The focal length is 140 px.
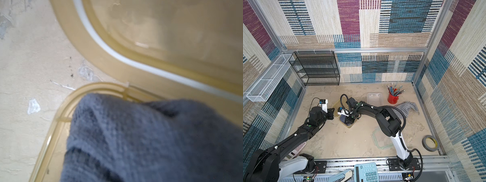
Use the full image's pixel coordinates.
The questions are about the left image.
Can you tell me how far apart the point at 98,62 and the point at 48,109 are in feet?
0.227

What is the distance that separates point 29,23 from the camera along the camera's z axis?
0.487 feet

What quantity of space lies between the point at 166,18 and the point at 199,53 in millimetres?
38

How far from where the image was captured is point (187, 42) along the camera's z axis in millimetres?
122

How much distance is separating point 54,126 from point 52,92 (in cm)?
3.3

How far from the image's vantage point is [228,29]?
0.390ft

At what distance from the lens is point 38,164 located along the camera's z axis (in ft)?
0.412

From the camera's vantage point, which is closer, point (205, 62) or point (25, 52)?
point (205, 62)

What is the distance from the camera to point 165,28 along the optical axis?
12.6cm

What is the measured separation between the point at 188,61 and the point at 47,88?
0.434 ft

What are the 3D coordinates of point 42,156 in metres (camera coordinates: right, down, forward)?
(-0.082, 0.064, 0.126)

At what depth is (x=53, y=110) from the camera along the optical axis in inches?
5.14

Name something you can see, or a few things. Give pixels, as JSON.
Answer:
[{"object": "cloth", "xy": [158, 157]}]

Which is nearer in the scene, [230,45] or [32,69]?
[230,45]

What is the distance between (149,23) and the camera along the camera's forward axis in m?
0.128

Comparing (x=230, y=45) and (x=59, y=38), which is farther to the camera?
(x=59, y=38)

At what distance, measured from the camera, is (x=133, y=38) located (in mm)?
129

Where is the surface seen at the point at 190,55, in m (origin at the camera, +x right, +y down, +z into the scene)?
(0.053, -0.026, 0.120)
